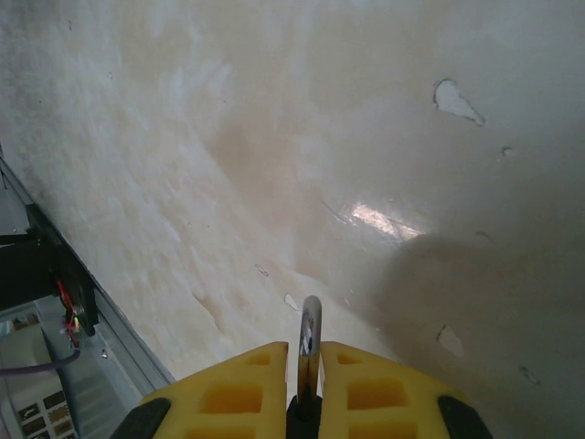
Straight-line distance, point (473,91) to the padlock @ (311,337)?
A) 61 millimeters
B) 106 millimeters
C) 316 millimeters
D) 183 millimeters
A) 61 millimeters
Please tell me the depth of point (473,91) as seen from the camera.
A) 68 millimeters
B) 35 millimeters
A) 68 millimeters
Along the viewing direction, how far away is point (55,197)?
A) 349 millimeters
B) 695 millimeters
A) 349 millimeters
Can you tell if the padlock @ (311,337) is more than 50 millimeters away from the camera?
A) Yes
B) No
A) Yes
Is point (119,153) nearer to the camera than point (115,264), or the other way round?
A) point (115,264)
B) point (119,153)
B) point (119,153)
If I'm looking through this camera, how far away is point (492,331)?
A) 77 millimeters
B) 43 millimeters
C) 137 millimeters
A) 77 millimeters
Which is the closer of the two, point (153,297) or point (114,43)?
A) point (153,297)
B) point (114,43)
B) point (114,43)
